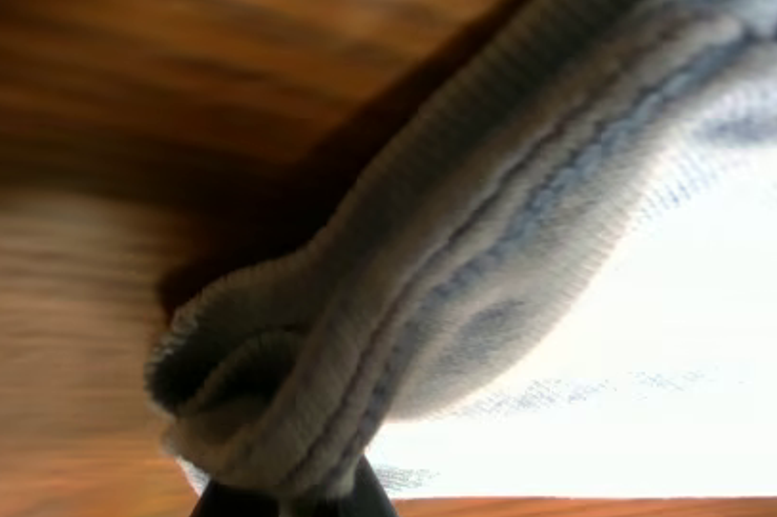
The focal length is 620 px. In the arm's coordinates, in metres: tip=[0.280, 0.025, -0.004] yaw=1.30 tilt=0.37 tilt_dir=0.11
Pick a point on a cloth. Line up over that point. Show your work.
Cloth: at (590, 296)
Spot straight below the gripper: (286, 396)
Gap right in the image ≈ 0.042 m
Gap up in the image ≈ 0.023 m
Image right, in the arm's axes = (cos(yaw), sin(yaw)) = (cos(1.30), sin(1.30)) = (0.267, 0.964)
Image up, in the arm's axes = (-sin(yaw), cos(yaw)) = (-0.964, 0.267)
Move = gap right × image right + gap up × image up = 0.042 × (0.267, 0.964) + 0.023 × (-0.964, 0.267) = (-0.011, 0.047) m
New position = tip + move = (0.280, 0.025) + (-0.011, 0.047) = (0.269, 0.072) m
Distance to move = √((-0.011)² + 0.047²) = 0.048 m
Lined up to begin with (within 0.02 m)? 0.048 ≥ 0.02, so no
